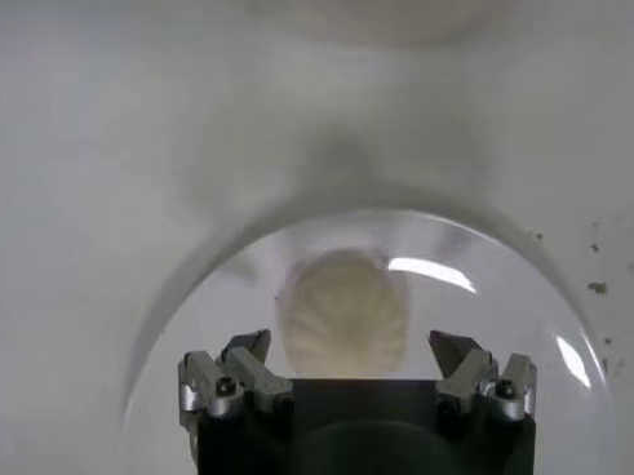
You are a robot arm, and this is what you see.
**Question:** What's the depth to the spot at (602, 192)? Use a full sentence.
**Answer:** From the look of it, the spot at (602, 192) is 29.7 centimeters from the camera.

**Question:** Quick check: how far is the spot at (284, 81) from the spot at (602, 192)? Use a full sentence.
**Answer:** In the real scene, the spot at (284, 81) and the spot at (602, 192) are separated by 24.0 centimeters, point to point.

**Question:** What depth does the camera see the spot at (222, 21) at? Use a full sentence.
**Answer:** The estimated depth of the spot at (222, 21) from the camera is 28.5 centimeters.

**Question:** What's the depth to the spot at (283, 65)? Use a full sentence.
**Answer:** The camera's distance to the spot at (283, 65) comes out to 28.7 centimeters.

